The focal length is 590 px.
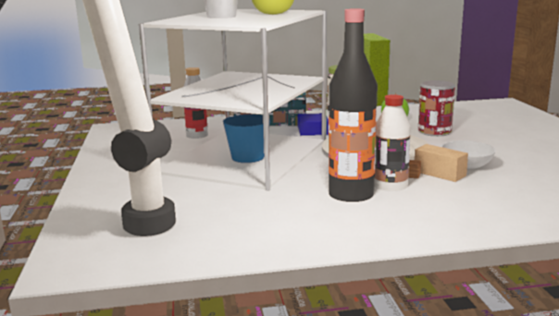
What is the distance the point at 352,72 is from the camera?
0.903 meters

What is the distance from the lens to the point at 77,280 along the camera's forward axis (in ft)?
2.455

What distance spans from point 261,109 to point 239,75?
0.302 m

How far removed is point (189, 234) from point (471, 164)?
53.1cm

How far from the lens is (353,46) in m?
0.902

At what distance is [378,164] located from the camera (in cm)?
100.0

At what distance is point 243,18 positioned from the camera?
3.533 feet

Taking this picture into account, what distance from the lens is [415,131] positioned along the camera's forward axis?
1.329 metres

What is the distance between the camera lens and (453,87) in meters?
1.265

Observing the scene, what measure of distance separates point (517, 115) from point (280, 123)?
0.575m

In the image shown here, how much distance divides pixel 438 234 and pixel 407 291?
4.360ft

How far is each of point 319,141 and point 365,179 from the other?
31.3 centimetres

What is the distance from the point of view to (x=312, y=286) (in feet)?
7.047

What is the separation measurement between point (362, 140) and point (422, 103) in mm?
411

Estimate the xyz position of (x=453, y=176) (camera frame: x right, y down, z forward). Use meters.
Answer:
(0.303, 0.033, 1.032)

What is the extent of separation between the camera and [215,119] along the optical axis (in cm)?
146.1

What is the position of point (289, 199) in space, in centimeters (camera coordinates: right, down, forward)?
(1.6, 6.8, 98.0)

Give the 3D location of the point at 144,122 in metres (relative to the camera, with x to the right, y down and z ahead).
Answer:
(-0.187, -0.050, 0.829)
